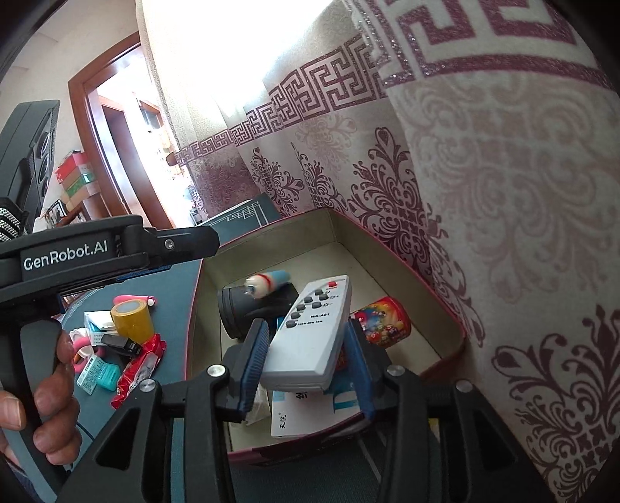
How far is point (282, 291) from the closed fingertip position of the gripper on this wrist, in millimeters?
103

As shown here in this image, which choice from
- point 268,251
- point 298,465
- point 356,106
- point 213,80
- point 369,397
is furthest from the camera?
point 213,80

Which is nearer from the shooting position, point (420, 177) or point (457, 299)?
point (420, 177)

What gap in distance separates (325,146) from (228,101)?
1.251 ft

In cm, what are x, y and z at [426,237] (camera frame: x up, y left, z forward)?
(2.1, -8.9, 16.0)

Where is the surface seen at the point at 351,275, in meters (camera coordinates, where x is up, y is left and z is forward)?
(-0.011, -0.051, 0.264)

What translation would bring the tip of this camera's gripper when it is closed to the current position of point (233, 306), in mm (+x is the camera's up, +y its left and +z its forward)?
(1, 64, 70)

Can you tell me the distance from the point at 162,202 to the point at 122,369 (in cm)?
256.9

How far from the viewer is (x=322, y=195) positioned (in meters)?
0.286

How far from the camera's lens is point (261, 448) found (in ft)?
0.303

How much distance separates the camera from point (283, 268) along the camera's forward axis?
31.4 cm

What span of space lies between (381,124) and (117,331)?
40.7cm

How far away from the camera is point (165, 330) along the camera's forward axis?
0.284m

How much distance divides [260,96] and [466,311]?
14.61 inches

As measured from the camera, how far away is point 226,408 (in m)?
0.062

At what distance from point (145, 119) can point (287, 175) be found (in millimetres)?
3860

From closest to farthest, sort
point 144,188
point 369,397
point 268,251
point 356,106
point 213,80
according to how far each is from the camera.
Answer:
point 369,397 < point 356,106 < point 268,251 < point 213,80 < point 144,188

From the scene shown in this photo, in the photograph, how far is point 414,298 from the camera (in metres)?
0.170

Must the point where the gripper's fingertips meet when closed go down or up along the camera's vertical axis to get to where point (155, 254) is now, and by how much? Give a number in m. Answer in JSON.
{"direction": "up", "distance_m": 0.042}

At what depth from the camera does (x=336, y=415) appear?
125 mm

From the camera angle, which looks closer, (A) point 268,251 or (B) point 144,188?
(A) point 268,251

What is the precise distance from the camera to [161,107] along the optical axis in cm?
50.6

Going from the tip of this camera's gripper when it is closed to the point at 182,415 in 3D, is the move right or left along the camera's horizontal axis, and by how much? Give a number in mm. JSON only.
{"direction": "left", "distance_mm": 43}

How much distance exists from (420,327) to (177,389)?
0.582 ft

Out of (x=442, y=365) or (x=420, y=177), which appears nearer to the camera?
(x=420, y=177)

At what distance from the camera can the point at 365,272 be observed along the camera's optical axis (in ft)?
0.854

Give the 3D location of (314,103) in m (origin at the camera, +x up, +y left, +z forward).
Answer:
(0.139, -0.007, 0.170)
